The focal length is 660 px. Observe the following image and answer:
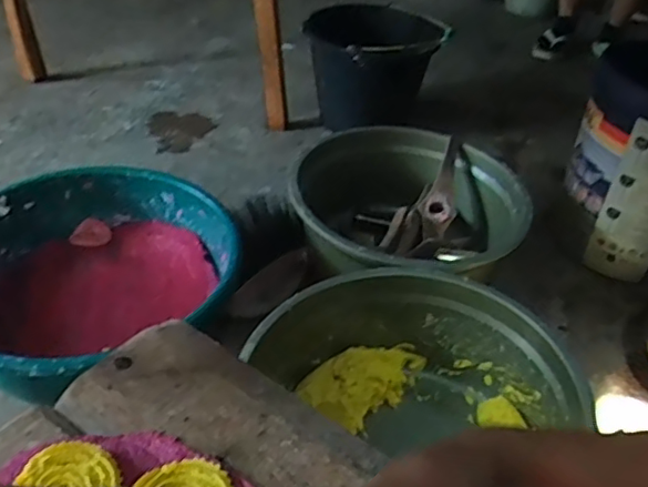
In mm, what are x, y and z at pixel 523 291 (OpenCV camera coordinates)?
(369, 88, 1198)

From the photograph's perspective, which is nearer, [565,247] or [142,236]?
[142,236]

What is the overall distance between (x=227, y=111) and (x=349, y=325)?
0.878 meters

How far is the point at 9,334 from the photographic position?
98.7cm

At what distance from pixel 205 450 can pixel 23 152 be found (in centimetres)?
114.0

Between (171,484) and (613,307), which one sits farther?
(613,307)

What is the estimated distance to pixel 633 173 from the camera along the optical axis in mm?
1080

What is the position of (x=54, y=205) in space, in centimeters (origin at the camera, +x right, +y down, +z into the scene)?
(-44.5, -6.2, 111.0)

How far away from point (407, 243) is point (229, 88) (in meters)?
0.792

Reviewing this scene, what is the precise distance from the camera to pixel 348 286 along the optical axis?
0.910 metres

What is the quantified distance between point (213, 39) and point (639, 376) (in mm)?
1435

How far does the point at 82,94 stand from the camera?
1633 millimetres

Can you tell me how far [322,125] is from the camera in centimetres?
159.0

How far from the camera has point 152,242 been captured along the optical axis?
1.108 metres

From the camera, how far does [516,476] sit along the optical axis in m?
0.341

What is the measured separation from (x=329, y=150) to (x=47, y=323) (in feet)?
2.031

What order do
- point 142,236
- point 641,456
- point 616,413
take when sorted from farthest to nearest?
1. point 142,236
2. point 616,413
3. point 641,456

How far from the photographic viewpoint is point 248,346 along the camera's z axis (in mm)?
823

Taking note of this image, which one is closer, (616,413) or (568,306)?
(616,413)

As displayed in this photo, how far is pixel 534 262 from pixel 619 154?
248mm

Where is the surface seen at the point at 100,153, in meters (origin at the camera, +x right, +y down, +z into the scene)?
(-0.503, -0.202, 1.507)

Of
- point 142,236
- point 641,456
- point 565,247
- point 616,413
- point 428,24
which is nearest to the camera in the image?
point 641,456

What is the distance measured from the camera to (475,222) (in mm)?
1255
